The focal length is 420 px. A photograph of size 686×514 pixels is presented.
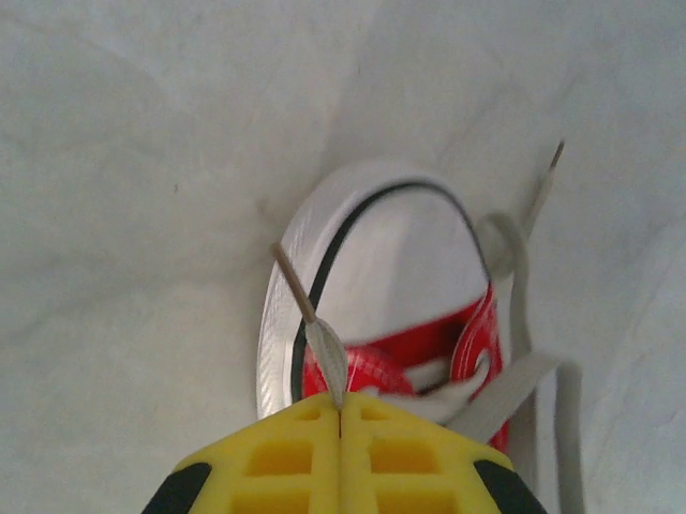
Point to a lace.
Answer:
(324, 347)

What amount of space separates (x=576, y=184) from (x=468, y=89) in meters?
0.088

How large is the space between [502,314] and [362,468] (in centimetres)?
16.2

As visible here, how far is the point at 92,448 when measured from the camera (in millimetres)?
125

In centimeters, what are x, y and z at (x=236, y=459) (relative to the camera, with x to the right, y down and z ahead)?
(-1.6, 3.1, 6.5)

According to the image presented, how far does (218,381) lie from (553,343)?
6.86 inches

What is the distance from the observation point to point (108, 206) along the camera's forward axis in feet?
0.423

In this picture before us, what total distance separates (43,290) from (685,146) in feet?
1.237

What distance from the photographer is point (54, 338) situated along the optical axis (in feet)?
0.399

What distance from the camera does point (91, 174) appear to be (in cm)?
12.7

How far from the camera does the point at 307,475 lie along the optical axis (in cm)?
6.0

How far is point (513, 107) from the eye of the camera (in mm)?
211

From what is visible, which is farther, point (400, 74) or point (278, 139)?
point (400, 74)

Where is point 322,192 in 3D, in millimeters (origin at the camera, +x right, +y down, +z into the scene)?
(-5, -21, 132)

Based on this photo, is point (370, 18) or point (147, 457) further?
point (370, 18)

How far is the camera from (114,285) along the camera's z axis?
129mm

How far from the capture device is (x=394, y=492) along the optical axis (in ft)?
0.191

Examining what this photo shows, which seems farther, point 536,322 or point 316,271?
point 536,322
